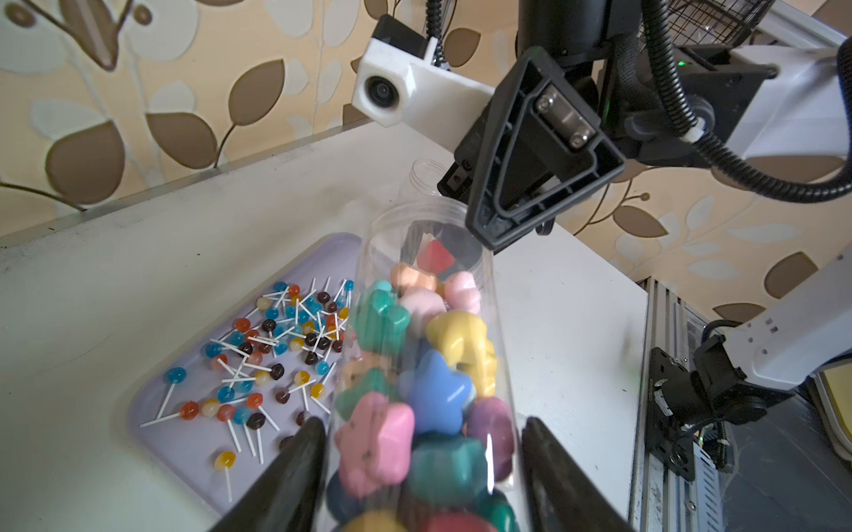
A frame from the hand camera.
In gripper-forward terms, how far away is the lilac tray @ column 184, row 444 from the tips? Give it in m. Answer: Around 0.107 m forward.
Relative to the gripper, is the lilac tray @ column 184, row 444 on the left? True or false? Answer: true
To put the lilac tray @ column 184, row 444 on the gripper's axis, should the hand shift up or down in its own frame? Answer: Move down.
